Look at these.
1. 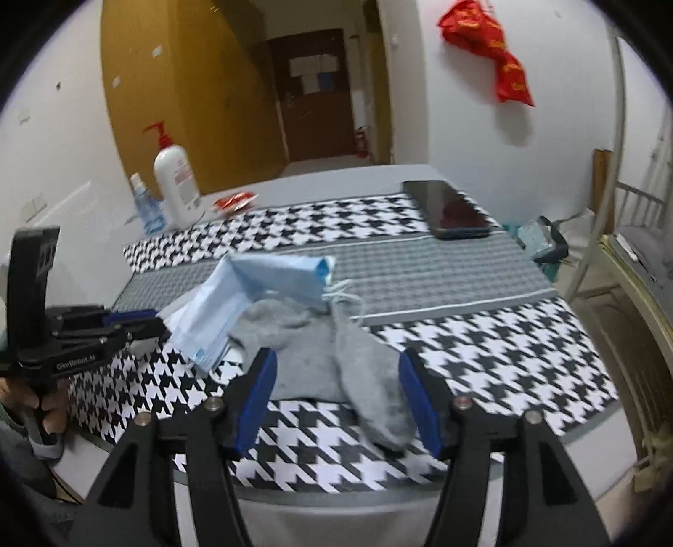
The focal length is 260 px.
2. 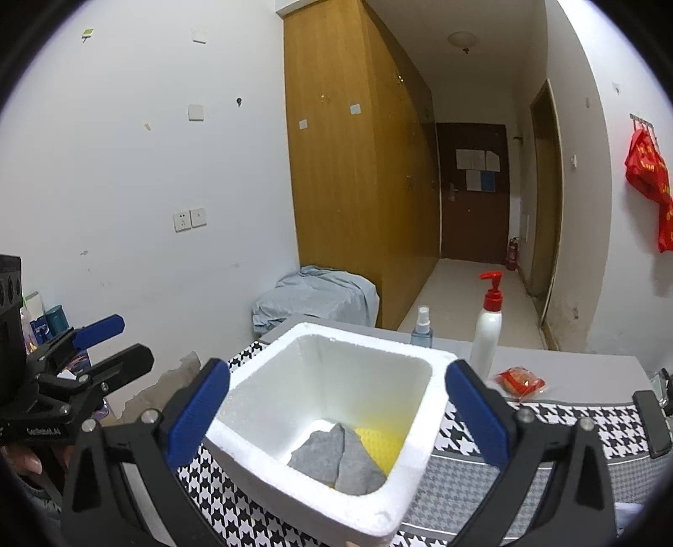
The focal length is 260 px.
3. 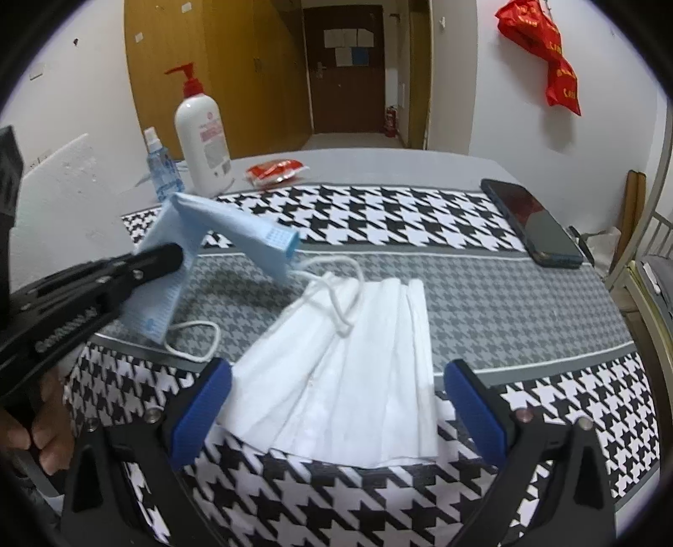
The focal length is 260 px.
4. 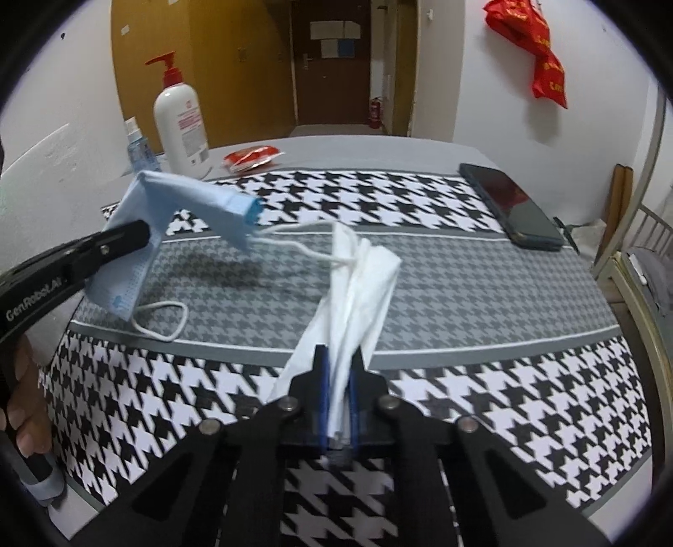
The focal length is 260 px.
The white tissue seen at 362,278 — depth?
Approx. 13.7 centimeters.

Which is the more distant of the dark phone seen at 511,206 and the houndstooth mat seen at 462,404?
The dark phone.

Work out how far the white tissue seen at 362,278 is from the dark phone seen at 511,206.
Approx. 20.8 centimeters.

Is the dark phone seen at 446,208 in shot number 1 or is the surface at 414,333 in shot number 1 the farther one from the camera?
The dark phone seen at 446,208 in shot number 1.

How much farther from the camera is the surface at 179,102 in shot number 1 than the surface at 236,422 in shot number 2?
74.9 centimeters.

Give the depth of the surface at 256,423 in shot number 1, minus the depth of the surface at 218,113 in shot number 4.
-110.3 centimeters.

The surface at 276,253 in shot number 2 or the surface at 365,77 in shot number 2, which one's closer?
The surface at 365,77 in shot number 2.

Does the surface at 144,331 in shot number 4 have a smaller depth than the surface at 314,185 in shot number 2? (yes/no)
Yes.

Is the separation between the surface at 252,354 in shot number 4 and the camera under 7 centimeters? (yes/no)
No.

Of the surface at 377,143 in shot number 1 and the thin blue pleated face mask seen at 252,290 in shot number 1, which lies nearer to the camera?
The thin blue pleated face mask seen at 252,290 in shot number 1.

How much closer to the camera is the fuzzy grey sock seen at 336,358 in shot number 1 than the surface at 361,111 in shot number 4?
287.0 centimeters.

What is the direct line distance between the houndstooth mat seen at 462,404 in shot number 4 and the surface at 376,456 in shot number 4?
Approx. 7.2 centimeters.

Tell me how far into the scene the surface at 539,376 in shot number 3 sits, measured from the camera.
Approx. 11.9 centimeters.

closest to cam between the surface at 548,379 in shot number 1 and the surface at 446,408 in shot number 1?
The surface at 446,408 in shot number 1.

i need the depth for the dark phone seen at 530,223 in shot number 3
Approx. 21.5 centimeters.

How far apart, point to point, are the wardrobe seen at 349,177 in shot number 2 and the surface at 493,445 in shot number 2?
Approx. 148.1 centimeters.

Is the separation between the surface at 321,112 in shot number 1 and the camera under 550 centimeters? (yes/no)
Yes.

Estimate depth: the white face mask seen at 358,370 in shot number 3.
Approx. 13.7 centimeters.

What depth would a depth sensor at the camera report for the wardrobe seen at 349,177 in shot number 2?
Approx. 137.9 centimeters.

